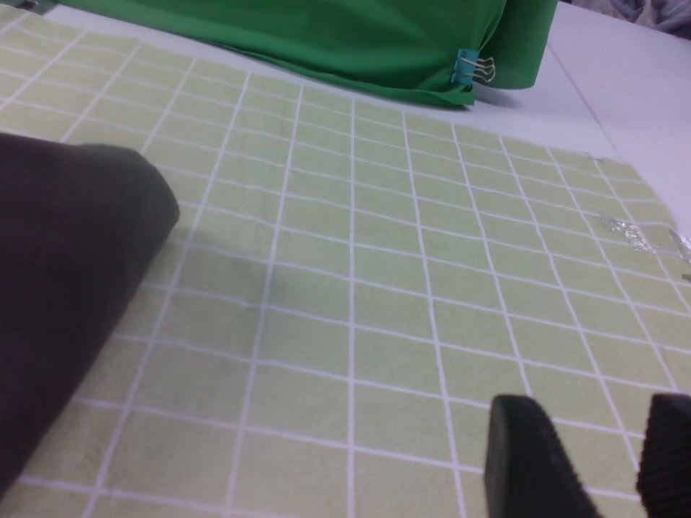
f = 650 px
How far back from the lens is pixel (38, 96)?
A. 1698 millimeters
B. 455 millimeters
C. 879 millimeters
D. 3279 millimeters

B. 455 millimeters

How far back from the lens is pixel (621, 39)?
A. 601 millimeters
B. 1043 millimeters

B. 1043 millimeters

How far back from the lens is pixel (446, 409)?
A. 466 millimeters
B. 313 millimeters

B. 313 millimeters

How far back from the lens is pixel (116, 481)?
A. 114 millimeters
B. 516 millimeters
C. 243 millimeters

C. 243 millimeters

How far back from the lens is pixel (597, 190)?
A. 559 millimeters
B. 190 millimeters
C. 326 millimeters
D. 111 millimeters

A. 559 millimeters

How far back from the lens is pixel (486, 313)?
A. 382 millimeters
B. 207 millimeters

A. 382 millimeters

